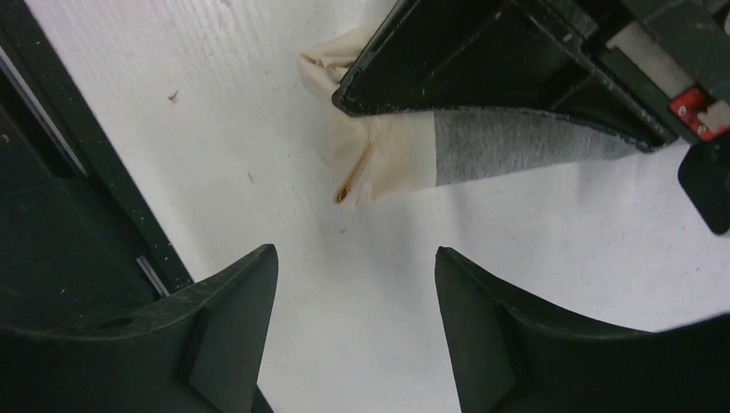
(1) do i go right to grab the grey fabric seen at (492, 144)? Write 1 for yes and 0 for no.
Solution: 1
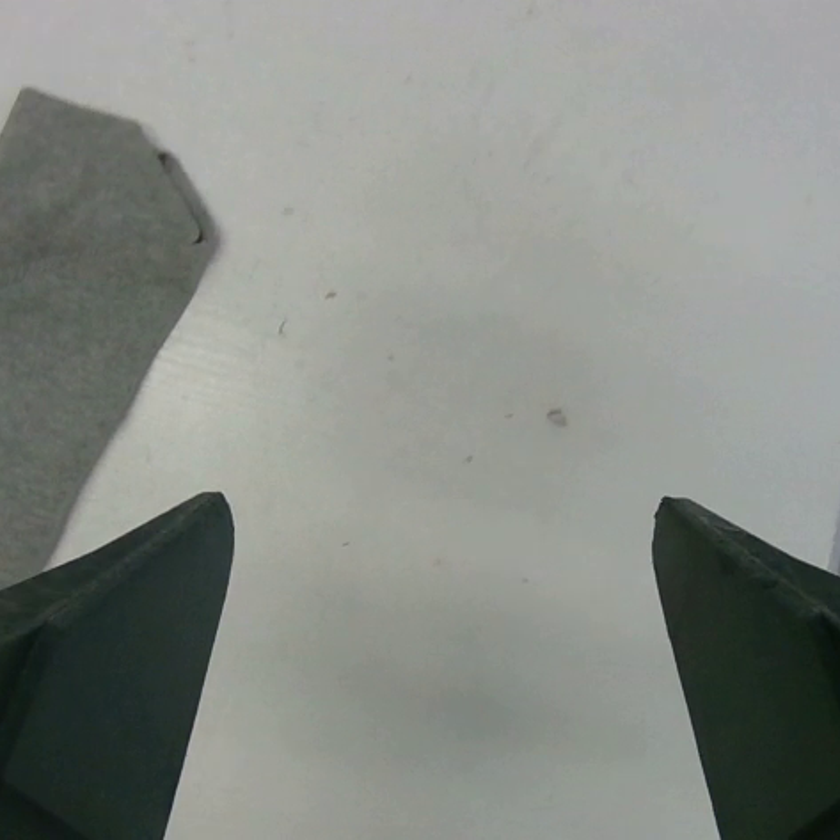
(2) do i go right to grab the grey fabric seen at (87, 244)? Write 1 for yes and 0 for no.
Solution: 0
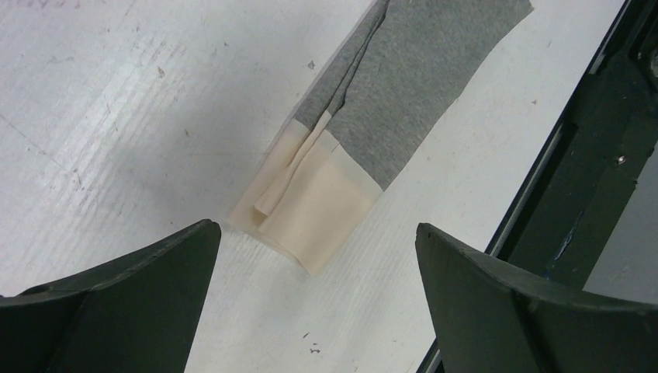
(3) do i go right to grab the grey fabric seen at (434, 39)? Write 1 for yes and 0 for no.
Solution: 1
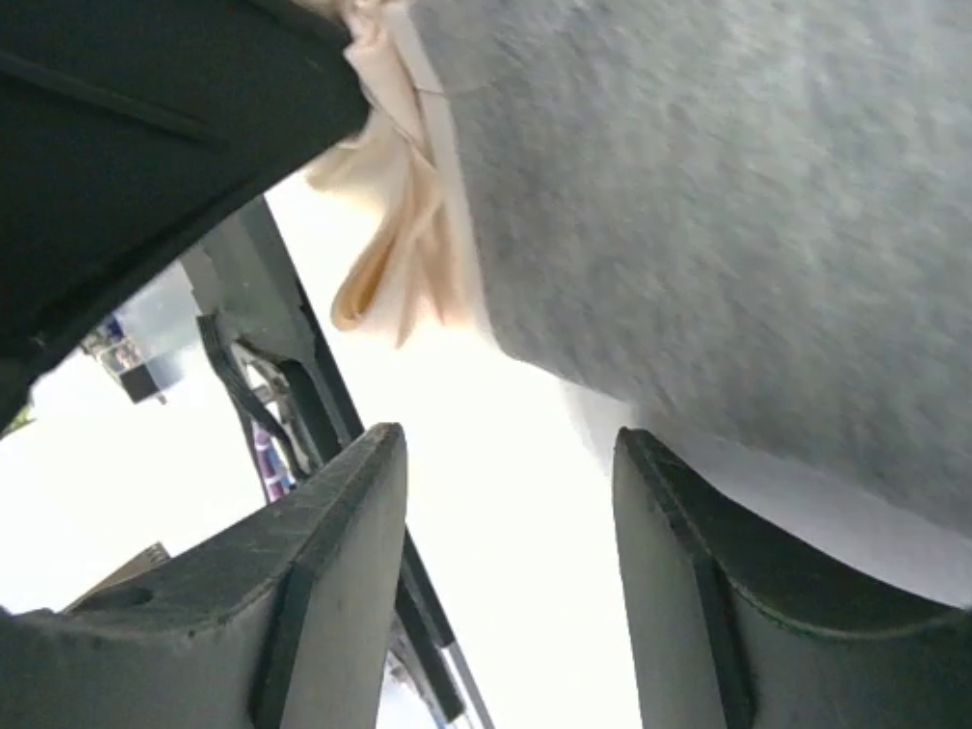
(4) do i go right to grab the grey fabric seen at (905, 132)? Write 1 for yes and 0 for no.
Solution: 1
